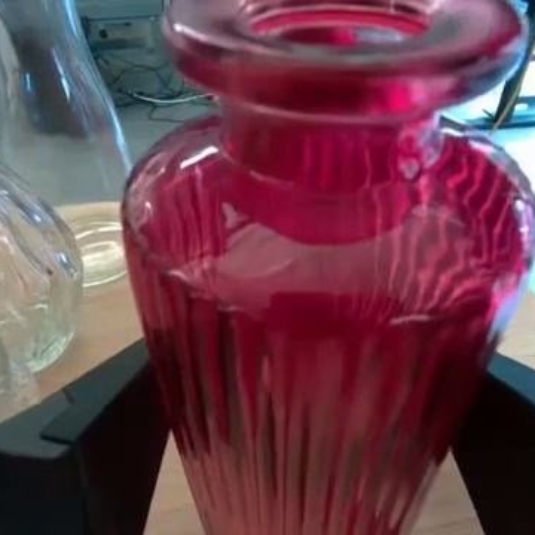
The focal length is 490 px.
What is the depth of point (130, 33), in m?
3.020
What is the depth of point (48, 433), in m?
0.062
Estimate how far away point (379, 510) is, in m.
0.077
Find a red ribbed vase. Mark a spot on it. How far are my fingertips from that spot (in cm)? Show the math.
Where the fingertips would meet: at (312, 347), depth ≈ 10.9 cm
Red ribbed vase: at (326, 283), depth ≈ 5.7 cm
Ahead = object depth − fingertip depth = 5.7 − 10.9 = -5.2 cm
Right of the fingertips ≈ -0.3 cm
Down from the fingertips ≈ -1.6 cm
Distance = √(ahead² + right² + down²) = √((-5.2)² + (-0.3)² + (-1.6)²) = 5.4 cm
